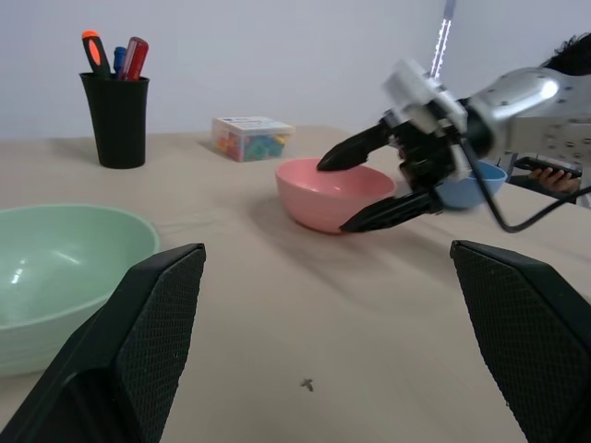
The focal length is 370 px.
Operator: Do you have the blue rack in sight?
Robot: No.
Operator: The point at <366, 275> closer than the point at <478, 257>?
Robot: No.
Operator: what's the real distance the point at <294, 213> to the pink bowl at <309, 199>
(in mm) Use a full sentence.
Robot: The direct distance between the point at <294, 213> and the pink bowl at <309, 199> works out to 37 millimetres.
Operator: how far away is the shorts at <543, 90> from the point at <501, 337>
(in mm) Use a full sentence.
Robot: I'd need a view that shows the shorts, and this one doesn't.
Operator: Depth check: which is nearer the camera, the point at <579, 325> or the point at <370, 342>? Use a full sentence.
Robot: From the camera's viewpoint, the closer of the point at <579, 325> and the point at <370, 342> is the point at <579, 325>.
